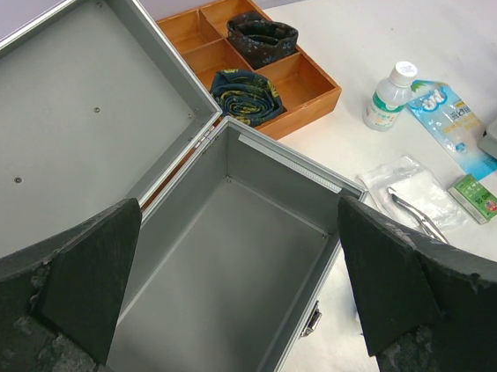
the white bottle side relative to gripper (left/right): Right
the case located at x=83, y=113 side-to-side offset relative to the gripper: Left: 134 millimeters
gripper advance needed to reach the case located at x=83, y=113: 141 millimeters
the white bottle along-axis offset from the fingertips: 267 millimeters
